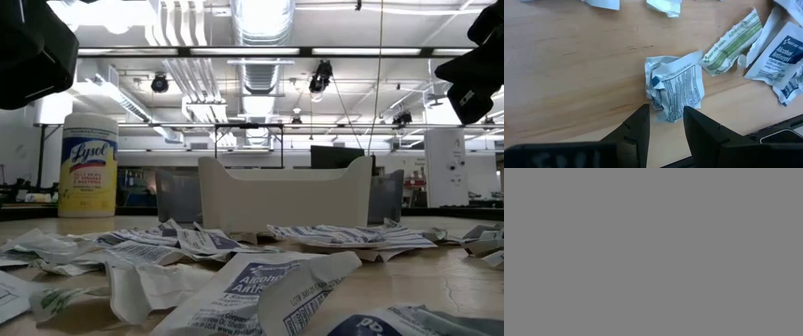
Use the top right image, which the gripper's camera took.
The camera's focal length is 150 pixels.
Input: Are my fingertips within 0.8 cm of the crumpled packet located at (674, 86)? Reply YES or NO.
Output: NO
